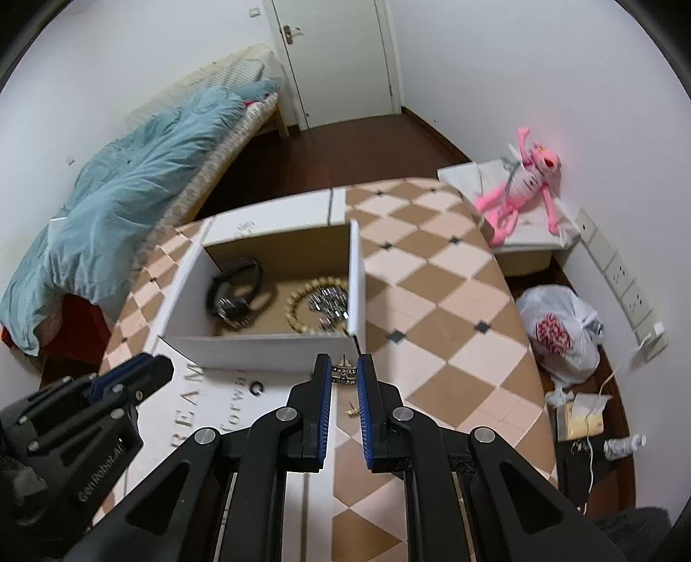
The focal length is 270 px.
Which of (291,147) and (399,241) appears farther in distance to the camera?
(291,147)

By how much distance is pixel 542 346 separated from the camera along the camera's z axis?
492 mm

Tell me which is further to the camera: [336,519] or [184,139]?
[184,139]

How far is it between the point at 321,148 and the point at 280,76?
31.48 inches

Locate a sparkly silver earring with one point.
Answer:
(343, 374)

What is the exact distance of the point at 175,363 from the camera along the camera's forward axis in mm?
264

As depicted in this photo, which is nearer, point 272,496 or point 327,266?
point 272,496

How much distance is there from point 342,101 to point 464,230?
2.255m

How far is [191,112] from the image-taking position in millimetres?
1205

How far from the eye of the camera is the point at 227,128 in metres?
0.887

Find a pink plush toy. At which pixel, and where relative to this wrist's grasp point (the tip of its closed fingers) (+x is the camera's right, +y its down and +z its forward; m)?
(522, 182), offset (0.534, -0.370, 0.482)

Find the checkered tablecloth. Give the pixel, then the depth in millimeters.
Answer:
(454, 302), 249 millimeters

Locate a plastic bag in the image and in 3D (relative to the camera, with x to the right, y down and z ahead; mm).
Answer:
[558, 333], at (477, 88, 443)

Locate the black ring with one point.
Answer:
(256, 387)

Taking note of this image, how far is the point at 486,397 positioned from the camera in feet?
0.614

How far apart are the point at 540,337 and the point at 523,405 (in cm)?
44.6

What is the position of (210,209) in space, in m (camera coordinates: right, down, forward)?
(-0.821, -0.523, 1.452)

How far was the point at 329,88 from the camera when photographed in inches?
69.80

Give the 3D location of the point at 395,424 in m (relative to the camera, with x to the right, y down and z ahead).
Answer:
(0.015, 0.038, 0.070)

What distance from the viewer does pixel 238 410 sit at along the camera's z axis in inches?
8.69

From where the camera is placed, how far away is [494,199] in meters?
0.691

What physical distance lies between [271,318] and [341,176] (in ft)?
4.248
